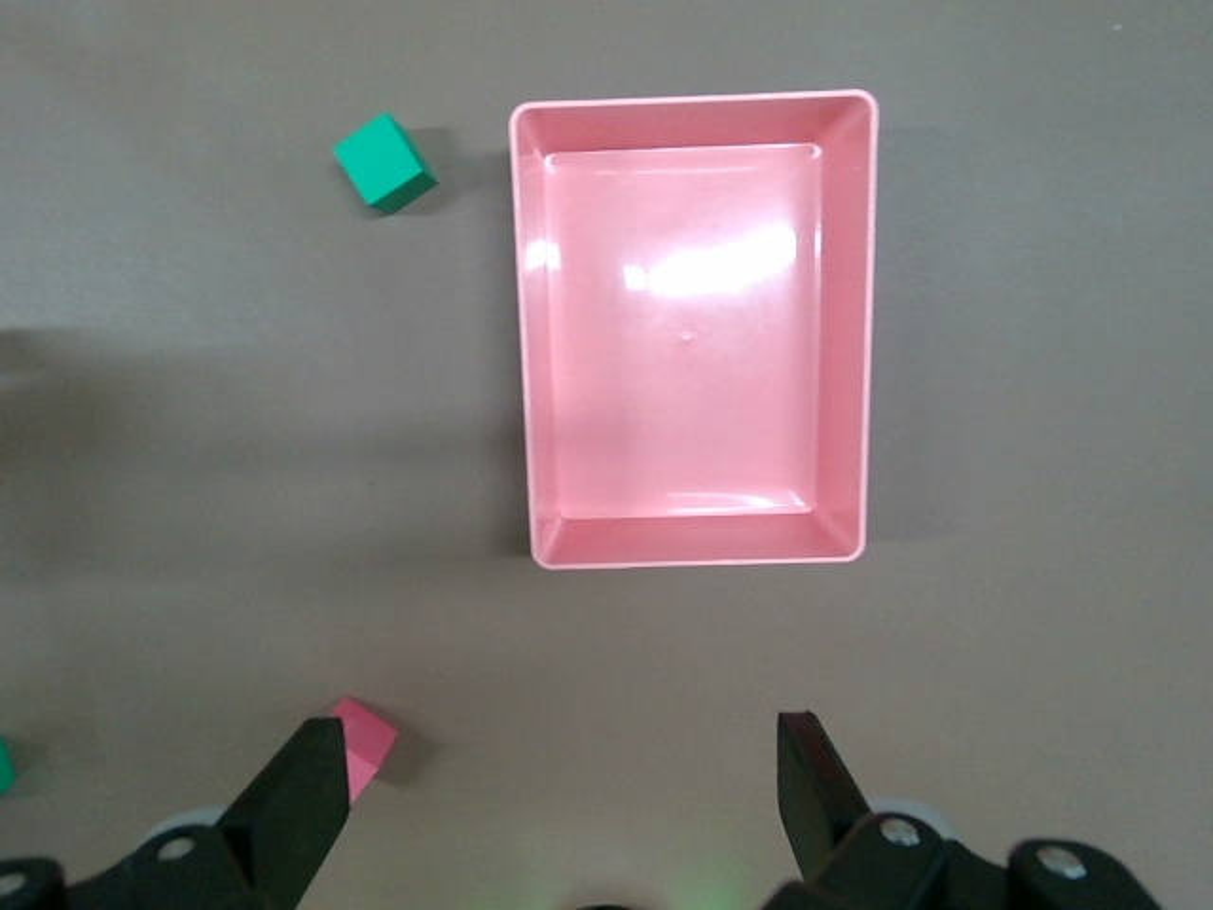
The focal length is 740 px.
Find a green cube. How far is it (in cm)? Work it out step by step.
Location: (381, 160)
Endpoints: (355, 184), (412, 147)
Size in pixels = sqrt((412 - 355)^2 + (184 - 147)^2) = 68 px
Actual size: about 5.1 cm
Distance from the camera = focal length * actual size / size in pixels = 740 * 5.1 / 68 = 55.5 cm
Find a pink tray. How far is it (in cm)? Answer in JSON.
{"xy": [692, 228], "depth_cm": 58.2}
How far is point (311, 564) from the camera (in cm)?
64.6
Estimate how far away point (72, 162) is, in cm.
58.4
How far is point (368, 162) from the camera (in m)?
0.53
